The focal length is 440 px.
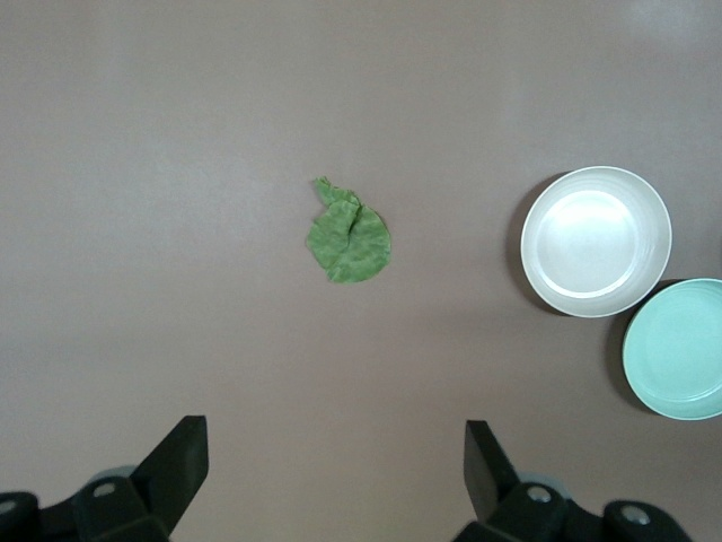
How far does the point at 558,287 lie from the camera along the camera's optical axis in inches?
23.14

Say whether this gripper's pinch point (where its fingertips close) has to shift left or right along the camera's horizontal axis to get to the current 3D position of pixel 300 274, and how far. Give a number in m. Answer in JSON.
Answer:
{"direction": "left", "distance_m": 0.077}

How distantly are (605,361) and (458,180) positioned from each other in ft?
1.08

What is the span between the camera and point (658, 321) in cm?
59.7

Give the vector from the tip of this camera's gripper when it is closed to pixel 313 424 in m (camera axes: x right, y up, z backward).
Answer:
(-0.063, -0.149, -0.458)

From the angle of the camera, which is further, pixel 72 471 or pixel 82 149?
pixel 72 471

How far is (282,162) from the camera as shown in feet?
1.90

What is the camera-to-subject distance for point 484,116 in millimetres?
571

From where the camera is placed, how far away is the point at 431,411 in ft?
2.04

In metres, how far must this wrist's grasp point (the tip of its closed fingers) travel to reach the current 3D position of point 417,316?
0.45

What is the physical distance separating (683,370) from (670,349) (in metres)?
0.04

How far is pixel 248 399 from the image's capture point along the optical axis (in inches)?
24.30

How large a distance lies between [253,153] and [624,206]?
496 mm

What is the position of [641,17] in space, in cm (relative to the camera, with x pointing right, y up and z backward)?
(35.5, 33.1, -55.6)

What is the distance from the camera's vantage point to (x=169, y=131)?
0.57 metres

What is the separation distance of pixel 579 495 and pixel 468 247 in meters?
0.40

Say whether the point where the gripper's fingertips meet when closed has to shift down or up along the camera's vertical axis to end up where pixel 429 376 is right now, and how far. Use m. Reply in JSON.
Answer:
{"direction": "down", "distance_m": 0.079}

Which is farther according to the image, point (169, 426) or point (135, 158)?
point (169, 426)

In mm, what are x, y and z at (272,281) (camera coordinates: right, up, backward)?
(-126, -8, -597)

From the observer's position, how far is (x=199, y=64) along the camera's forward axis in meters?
0.56

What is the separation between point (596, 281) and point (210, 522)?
649 mm

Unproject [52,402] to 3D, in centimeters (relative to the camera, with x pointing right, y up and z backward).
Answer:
(-44.4, -18.0, -61.7)

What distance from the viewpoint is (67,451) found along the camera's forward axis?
626 mm

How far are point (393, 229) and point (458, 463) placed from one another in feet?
1.15
